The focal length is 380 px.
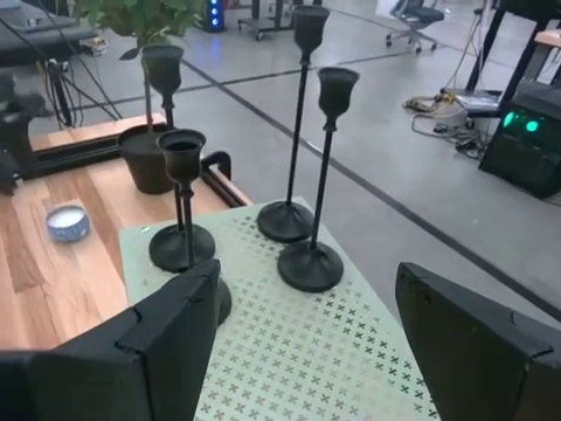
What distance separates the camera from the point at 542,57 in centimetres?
272.7

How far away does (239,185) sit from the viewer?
2.27m

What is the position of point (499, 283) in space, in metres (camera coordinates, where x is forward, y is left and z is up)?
(1.842, -1.061, -0.354)

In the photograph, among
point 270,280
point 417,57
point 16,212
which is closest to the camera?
point 270,280

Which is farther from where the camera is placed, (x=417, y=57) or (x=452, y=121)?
(x=417, y=57)

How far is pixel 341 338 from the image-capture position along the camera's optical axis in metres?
0.34

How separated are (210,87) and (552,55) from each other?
2.74 meters

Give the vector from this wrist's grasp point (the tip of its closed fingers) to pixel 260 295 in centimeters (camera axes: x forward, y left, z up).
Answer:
(26.2, 2.9, -6.4)

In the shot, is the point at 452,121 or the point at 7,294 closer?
the point at 7,294

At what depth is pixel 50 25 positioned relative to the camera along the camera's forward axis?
40.18 inches

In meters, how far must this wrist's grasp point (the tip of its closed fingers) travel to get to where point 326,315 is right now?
0.27

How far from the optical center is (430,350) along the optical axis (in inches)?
3.44

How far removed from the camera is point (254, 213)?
46.4cm

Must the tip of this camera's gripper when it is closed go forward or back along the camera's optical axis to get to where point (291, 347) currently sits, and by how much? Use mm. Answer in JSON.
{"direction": "forward", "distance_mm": 220}

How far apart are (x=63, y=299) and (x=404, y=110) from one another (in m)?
3.49

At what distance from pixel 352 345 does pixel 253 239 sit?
159 millimetres

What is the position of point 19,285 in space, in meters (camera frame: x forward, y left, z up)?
(0.533, 0.376, -0.108)

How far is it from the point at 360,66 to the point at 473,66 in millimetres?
1206

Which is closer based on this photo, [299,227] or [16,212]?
[299,227]

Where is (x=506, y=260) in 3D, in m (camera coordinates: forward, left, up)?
(1.982, -1.178, -0.259)

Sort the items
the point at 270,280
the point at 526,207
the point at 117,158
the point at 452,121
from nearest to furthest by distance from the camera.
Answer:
the point at 270,280 < the point at 117,158 < the point at 526,207 < the point at 452,121

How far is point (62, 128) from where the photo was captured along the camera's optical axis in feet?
4.74

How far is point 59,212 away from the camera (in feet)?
2.02

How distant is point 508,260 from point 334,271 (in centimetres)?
196.9

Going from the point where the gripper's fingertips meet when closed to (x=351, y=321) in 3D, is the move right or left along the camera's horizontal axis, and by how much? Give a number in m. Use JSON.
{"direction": "right", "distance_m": 0.058}

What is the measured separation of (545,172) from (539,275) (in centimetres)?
92.2

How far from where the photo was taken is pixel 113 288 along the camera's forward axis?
546 mm
